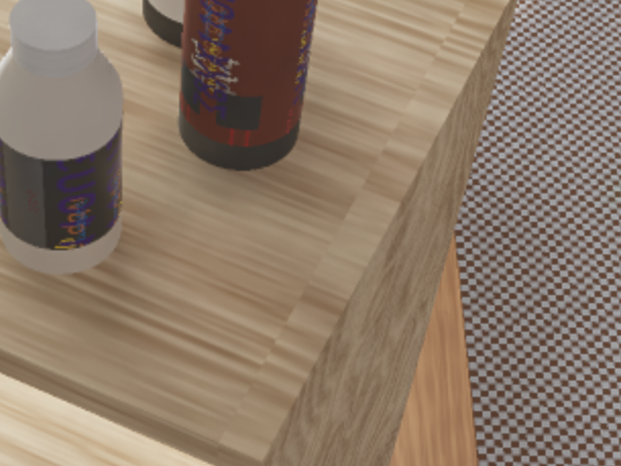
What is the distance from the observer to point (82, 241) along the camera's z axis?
596 mm

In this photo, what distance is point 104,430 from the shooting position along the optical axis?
78.7cm

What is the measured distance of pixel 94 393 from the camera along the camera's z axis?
578 mm

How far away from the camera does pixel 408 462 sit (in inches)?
49.77

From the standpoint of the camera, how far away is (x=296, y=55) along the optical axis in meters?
0.613

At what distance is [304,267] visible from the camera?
0.622 m
